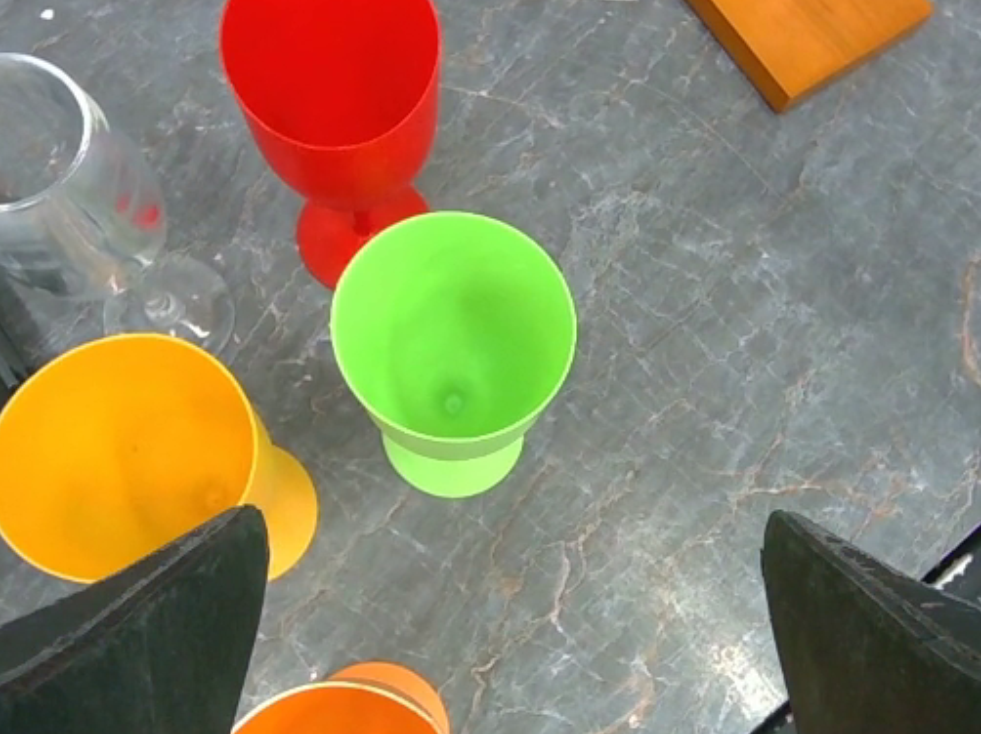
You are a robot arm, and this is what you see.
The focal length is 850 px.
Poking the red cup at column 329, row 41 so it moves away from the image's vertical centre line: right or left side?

right

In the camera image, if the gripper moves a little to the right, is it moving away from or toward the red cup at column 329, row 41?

away from

